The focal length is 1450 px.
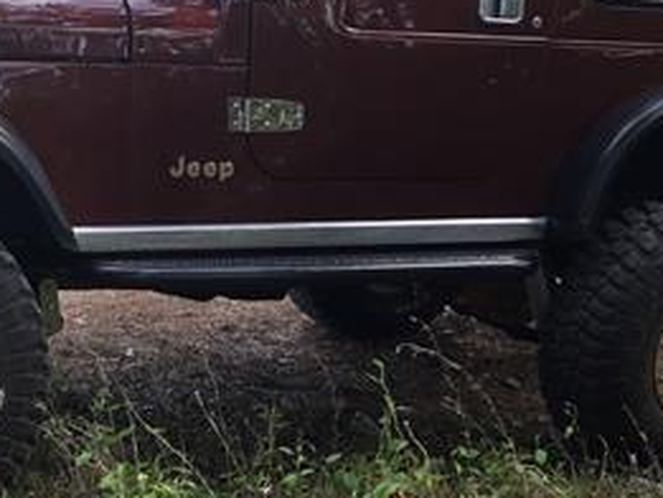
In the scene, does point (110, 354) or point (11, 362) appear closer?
point (11, 362)

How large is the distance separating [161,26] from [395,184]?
879 mm

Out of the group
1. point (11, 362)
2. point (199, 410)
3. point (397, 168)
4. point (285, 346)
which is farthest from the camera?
point (285, 346)

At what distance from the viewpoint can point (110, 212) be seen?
393 centimetres

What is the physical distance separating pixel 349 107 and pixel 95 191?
0.79 metres

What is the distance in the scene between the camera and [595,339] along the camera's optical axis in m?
4.47

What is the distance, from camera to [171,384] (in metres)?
5.44

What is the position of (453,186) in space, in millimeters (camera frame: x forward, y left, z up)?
(4423, -366, 188)

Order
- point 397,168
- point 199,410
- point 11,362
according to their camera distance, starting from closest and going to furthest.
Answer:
point 11,362, point 397,168, point 199,410

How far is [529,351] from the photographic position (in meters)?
6.21

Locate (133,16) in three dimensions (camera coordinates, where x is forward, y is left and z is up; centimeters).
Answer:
(388, 54, 63)

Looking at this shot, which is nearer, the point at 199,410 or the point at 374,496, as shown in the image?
the point at 374,496

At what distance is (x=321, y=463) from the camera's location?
435 cm

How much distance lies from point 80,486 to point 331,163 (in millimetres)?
1180

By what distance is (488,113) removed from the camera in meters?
4.40

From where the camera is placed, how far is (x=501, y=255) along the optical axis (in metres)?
4.53

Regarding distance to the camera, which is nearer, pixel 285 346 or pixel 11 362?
pixel 11 362

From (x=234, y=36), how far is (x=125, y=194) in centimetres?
53

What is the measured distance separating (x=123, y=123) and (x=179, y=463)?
1149mm

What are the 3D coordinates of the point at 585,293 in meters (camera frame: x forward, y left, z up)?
(4.51, -0.78, -0.14)

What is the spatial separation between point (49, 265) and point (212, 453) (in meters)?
0.94

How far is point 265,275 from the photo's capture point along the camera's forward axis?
411 cm

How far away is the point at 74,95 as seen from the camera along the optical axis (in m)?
3.82
